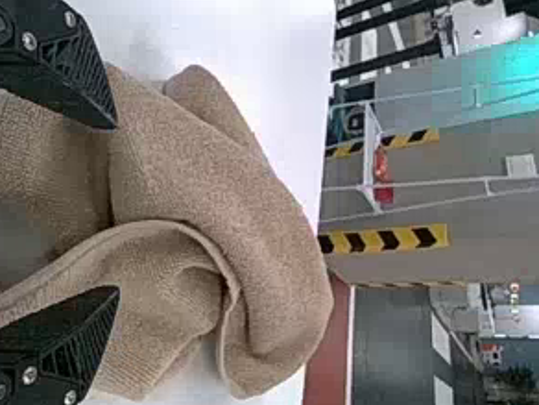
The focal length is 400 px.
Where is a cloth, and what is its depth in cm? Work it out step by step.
Pixel: (159, 202)
Endpoints: (146, 87), (150, 390)
Size in pixels = sqrt((150 - 146)^2 + (390 - 87)^2) = 303 px
Physical size: about 18.9 cm
Depth = focal length * physical size / size in pixels = 400 * 18.9 / 303 = 25.0 cm
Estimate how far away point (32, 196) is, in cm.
21.4
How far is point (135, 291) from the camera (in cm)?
24.7
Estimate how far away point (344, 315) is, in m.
2.901
